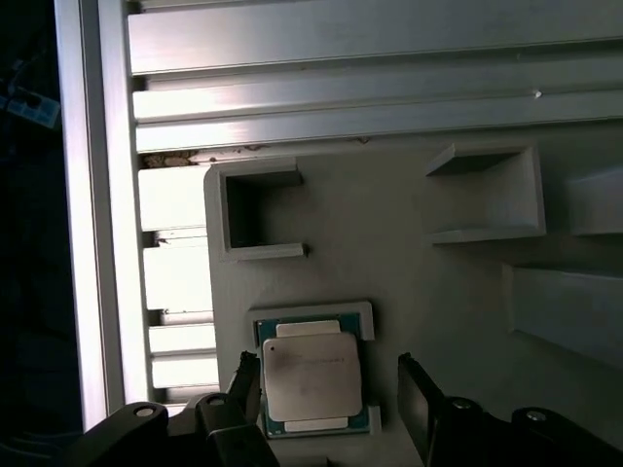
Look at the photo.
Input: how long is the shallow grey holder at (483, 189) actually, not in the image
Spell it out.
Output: Fifty-one millimetres
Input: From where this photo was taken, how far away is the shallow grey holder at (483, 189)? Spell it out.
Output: One hundred eighty-four millimetres
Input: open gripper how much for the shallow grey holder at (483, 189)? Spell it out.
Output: Thirty-seven millimetres
